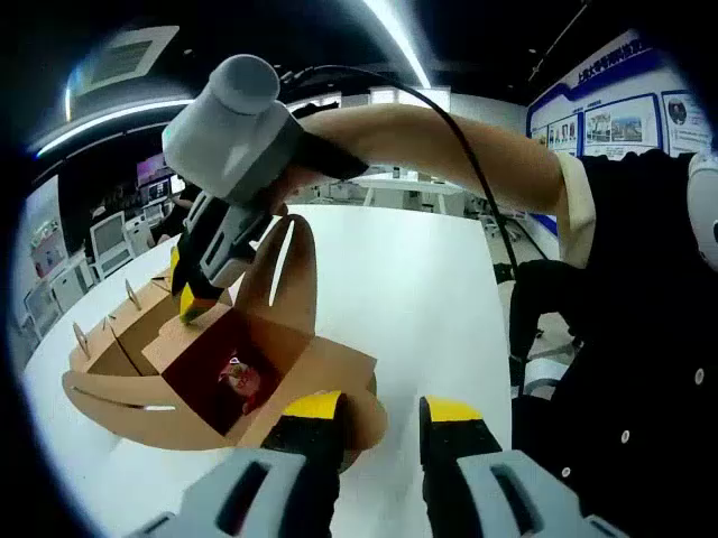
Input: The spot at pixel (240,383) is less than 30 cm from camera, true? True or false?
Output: True
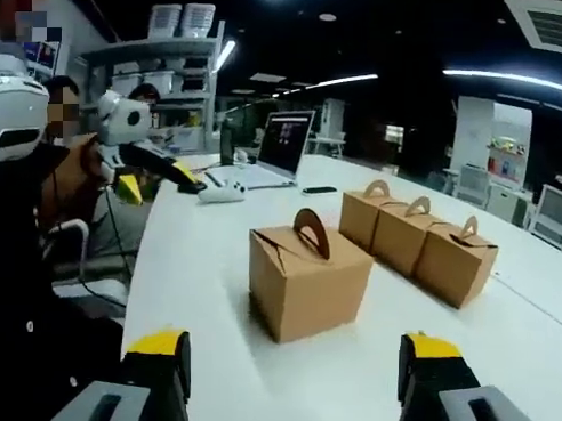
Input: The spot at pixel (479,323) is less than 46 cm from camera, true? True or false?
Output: True
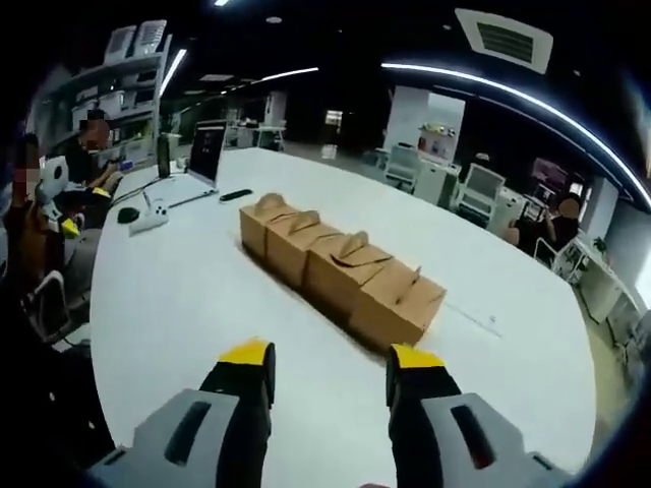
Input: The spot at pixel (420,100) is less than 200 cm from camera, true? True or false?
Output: False
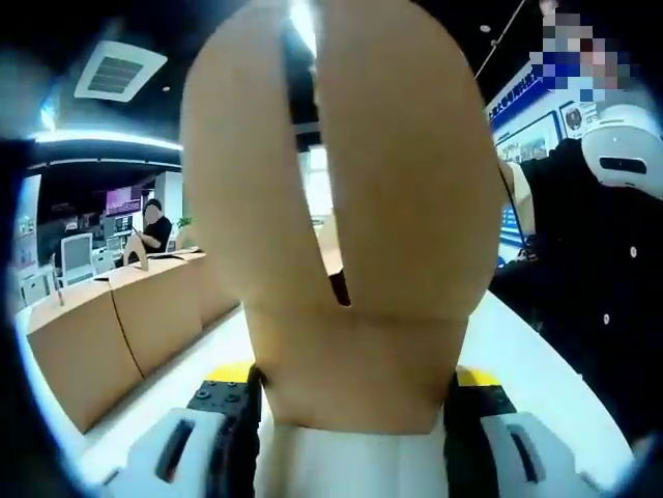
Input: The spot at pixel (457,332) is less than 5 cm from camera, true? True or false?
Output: False
